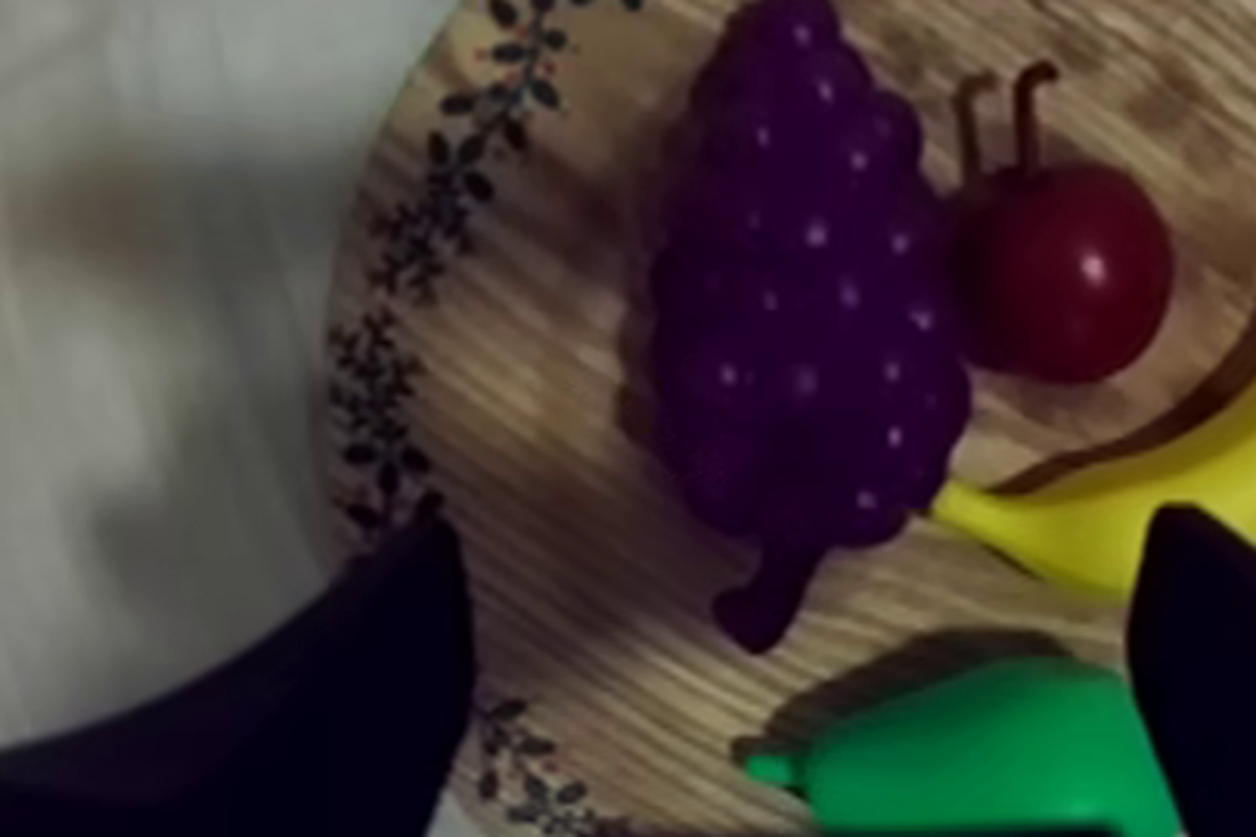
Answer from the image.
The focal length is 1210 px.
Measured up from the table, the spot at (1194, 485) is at 3cm.
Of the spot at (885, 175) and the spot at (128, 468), the spot at (128, 468) is lower.
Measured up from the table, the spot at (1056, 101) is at 0cm.
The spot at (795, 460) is 5cm above the table.
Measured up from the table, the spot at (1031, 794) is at 6cm.
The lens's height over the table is 28cm.
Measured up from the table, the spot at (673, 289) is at 4cm.
